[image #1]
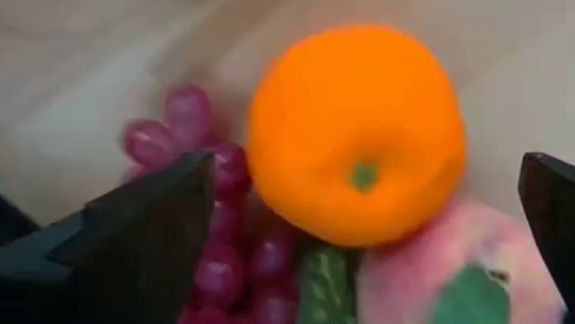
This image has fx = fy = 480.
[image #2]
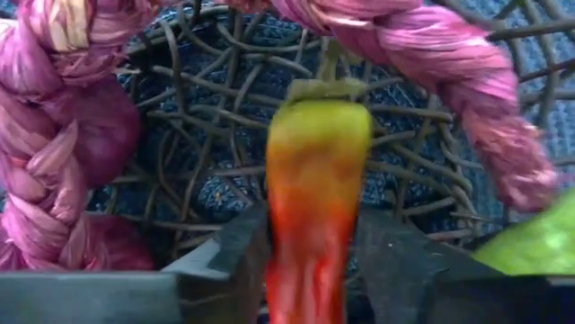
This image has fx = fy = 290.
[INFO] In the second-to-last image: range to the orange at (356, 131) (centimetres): 15.4
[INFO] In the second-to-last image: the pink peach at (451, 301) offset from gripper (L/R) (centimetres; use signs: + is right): 3.0
